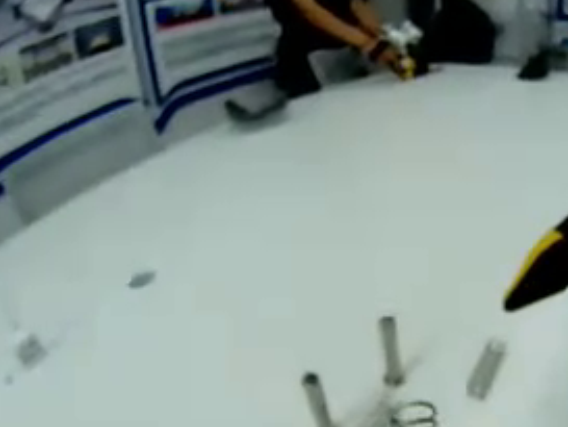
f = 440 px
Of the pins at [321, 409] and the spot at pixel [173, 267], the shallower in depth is the pins at [321, 409].
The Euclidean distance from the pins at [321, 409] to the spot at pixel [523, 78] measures 1411 mm.
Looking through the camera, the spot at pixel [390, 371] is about 291 mm away.
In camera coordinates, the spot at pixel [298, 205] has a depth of 625 mm.
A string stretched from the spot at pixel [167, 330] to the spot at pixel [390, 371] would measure 237 mm.
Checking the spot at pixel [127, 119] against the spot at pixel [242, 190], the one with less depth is the spot at pixel [242, 190].
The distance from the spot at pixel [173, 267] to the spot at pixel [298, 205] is 194 mm.
